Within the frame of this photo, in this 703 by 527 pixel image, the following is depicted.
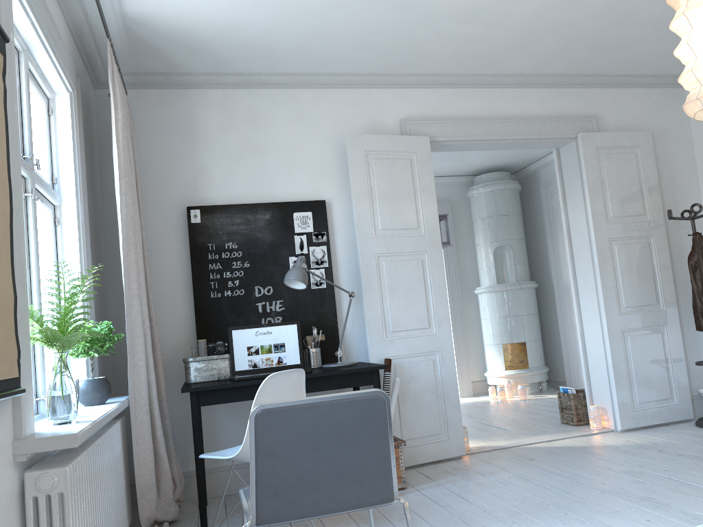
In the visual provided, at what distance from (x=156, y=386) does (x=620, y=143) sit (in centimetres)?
396

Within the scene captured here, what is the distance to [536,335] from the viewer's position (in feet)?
24.0

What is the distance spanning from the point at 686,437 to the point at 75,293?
4070 millimetres

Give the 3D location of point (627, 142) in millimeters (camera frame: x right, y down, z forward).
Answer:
(2232, -1069, 4916)

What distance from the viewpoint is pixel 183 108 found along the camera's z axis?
13.8 ft

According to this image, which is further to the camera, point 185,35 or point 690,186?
point 690,186

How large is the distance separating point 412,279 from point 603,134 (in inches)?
80.2

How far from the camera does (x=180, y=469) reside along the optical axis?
12.2ft

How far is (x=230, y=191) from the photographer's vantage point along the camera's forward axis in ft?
13.8

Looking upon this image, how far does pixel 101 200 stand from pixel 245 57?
1331mm

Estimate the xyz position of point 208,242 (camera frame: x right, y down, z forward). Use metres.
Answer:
(-0.96, -0.21, 4.07)

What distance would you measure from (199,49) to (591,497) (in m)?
3.44

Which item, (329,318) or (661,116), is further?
(661,116)

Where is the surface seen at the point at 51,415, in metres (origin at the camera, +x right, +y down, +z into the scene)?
(-1.05, 0.49, 2.14)

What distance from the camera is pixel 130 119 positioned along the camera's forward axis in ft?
12.5

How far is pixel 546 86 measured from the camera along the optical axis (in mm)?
4873

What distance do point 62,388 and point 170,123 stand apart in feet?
8.14

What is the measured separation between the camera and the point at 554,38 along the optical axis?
4.16 meters

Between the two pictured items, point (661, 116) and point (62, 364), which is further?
point (661, 116)

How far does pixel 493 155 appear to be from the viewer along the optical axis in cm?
703

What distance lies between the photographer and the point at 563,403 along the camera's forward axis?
521cm

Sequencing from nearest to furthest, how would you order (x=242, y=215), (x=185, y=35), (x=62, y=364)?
(x=62, y=364) → (x=185, y=35) → (x=242, y=215)

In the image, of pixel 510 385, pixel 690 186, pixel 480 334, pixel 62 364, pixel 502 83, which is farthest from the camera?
pixel 480 334
